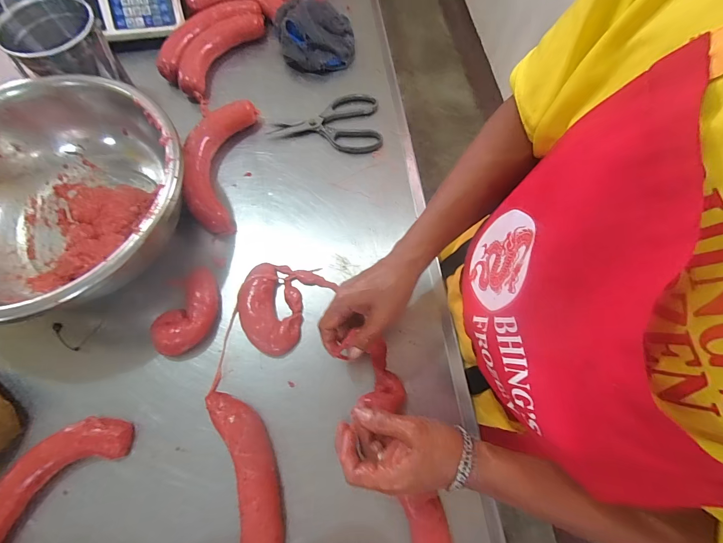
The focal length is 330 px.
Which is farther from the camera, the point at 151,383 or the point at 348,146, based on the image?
the point at 348,146

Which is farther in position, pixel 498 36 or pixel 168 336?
pixel 498 36

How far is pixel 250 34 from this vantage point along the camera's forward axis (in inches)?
24.72

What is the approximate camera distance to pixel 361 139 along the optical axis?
1.869 ft

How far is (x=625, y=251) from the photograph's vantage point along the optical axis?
0.173 metres

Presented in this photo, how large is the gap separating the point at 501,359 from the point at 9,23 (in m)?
0.798

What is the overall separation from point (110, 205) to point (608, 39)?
1.987 ft

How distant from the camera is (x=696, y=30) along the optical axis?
15.4 cm

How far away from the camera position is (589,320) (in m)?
0.190

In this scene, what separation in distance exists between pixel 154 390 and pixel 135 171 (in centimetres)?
35.3

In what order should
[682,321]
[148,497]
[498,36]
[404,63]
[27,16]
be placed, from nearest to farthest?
[682,321] < [148,497] < [27,16] < [498,36] < [404,63]

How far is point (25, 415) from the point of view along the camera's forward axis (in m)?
0.416

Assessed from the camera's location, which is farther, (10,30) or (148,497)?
(10,30)

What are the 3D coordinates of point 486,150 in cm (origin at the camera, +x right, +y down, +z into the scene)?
(13.6, -13.2, 35.4)

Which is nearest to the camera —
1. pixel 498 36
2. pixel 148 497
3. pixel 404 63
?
pixel 148 497

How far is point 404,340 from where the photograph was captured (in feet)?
1.497

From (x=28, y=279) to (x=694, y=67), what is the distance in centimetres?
71.4

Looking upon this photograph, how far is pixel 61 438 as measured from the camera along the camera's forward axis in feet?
1.275

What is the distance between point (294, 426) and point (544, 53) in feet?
1.562

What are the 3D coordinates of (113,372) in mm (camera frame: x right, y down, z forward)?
(-345, 140, 454)

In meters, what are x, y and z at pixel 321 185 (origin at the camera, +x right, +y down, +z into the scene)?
(-0.067, -0.144, 0.545)

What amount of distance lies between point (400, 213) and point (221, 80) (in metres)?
0.423

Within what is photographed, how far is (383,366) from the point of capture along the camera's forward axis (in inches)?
17.10
